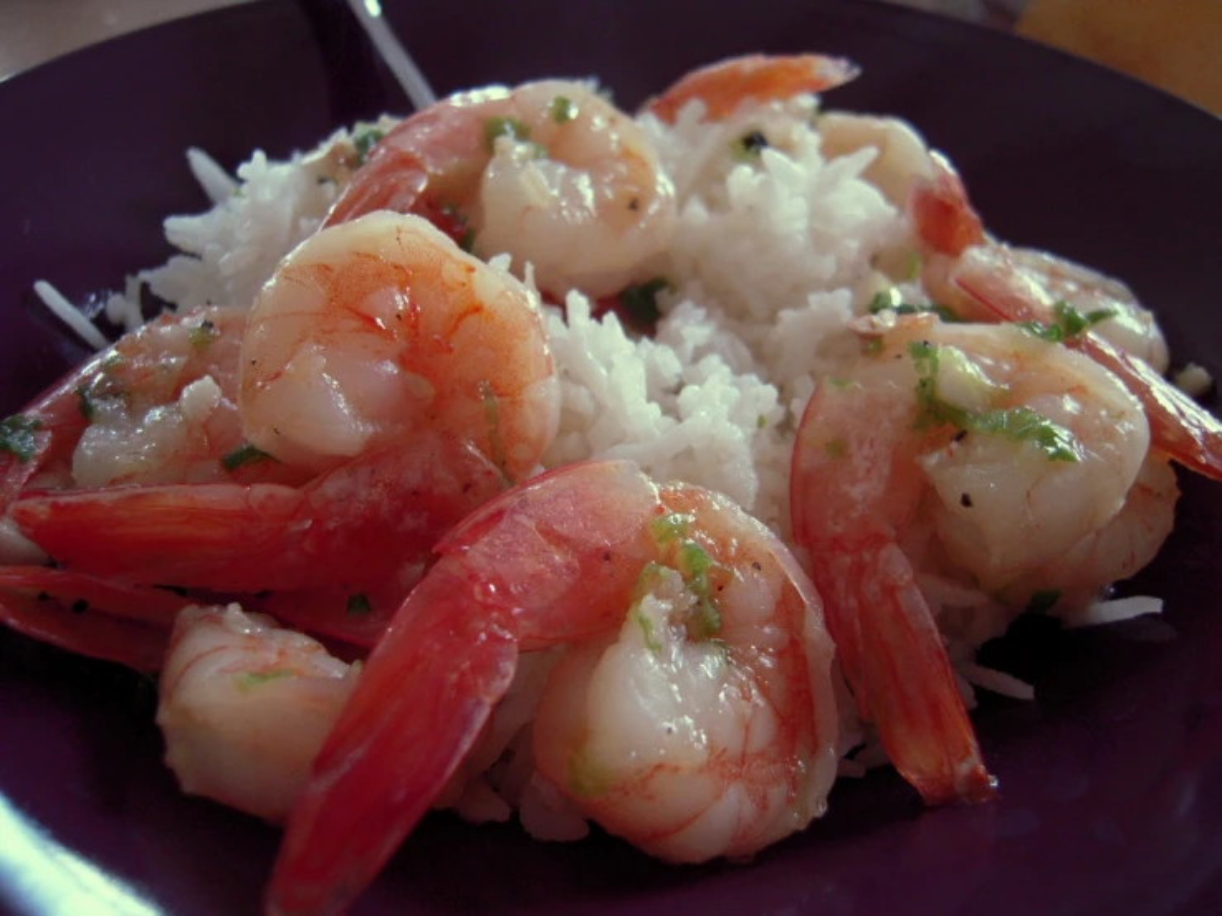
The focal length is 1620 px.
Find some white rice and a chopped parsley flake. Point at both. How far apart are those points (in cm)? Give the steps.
White rice: pixel (645, 391), depth ≈ 18.4 cm
Chopped parsley flake: pixel (986, 419), depth ≈ 16.6 cm
Difference across the image ≈ 3.5 cm
Depth difference = 18.4 - 16.6 = 1.8 cm
Straight-line distance = √(difference across the image² + depth difference²) = √(3.5² + 1.8²) = 3.9 cm
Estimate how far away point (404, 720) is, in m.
0.132
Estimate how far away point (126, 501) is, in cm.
15.0
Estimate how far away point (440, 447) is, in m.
0.158
